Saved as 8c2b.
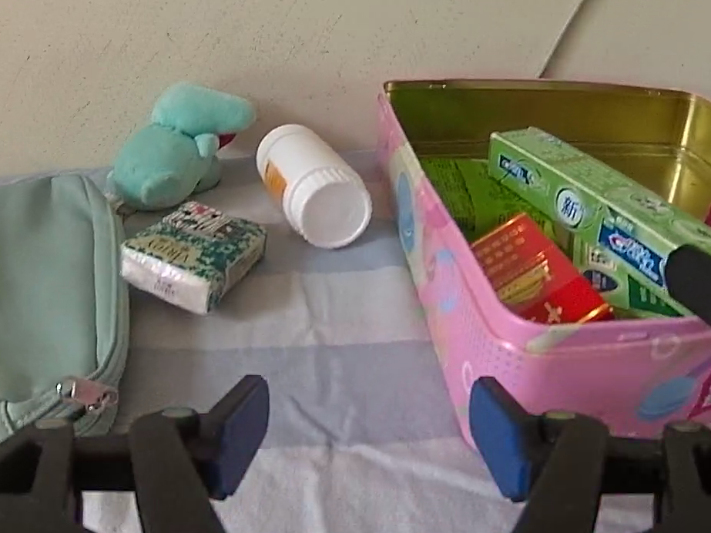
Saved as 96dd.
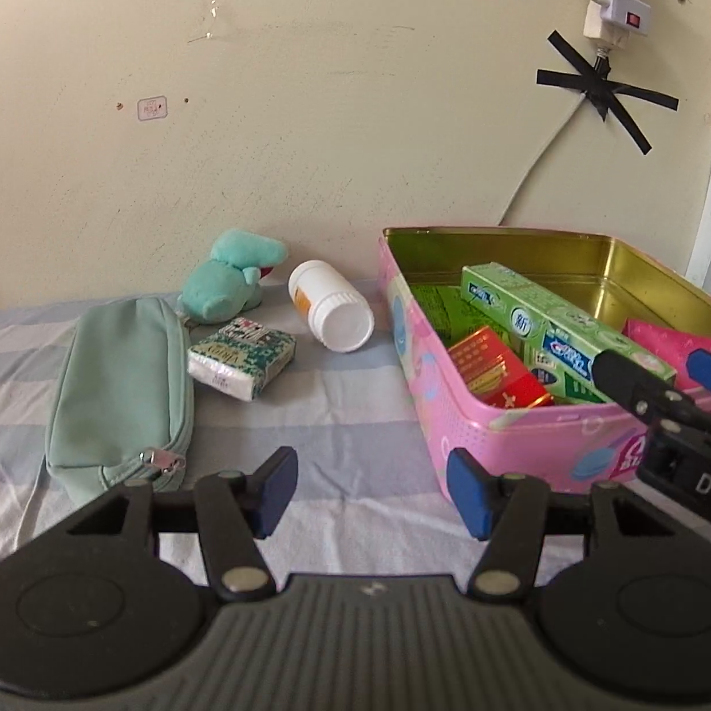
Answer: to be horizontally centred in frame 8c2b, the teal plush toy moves right.
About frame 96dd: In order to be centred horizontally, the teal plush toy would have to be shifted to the right.
